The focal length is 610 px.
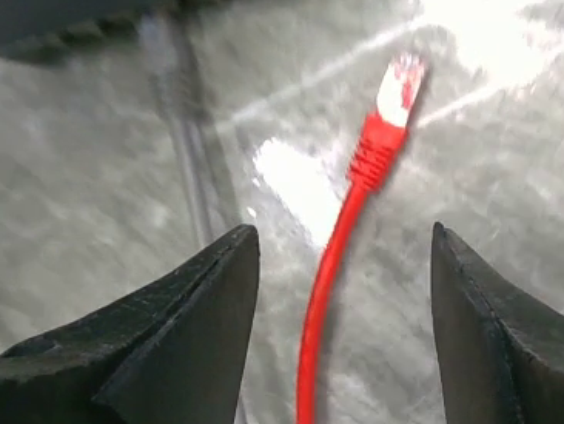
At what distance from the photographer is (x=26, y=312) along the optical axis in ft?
0.800

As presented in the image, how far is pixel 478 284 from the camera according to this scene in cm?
10.0

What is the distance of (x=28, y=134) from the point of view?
23.7cm

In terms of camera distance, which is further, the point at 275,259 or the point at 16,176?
the point at 16,176

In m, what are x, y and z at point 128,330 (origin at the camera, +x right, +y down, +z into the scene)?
(-0.021, 0.016, 0.088)

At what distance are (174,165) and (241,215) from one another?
30mm

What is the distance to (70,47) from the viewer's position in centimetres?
22.8

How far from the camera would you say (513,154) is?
18.1 centimetres

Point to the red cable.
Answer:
(316,323)

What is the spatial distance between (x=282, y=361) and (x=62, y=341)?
135 millimetres

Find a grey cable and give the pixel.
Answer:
(167,71)

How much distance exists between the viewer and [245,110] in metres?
0.208

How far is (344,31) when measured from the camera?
0.194 m

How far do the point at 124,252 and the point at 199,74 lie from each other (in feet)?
0.227

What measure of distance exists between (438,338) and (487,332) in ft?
0.161

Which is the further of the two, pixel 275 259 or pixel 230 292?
pixel 275 259

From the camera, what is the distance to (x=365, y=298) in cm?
20.1

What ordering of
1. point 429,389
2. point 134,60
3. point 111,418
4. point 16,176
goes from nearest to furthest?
point 111,418, point 429,389, point 134,60, point 16,176

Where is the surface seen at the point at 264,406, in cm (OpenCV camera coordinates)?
(-0.5, 6.7, 21.6)
